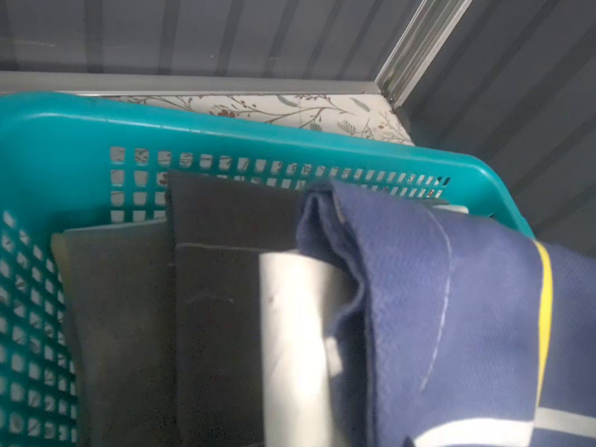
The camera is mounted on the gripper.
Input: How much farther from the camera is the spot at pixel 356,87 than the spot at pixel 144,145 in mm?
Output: 300 mm
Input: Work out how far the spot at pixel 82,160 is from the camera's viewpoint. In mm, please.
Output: 207 mm
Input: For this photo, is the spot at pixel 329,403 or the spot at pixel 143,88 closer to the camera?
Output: the spot at pixel 329,403
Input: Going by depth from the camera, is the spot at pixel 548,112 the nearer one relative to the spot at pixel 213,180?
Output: no
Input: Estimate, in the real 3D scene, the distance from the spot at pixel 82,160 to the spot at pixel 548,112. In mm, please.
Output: 437 mm
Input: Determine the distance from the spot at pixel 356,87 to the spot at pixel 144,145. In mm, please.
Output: 365 mm
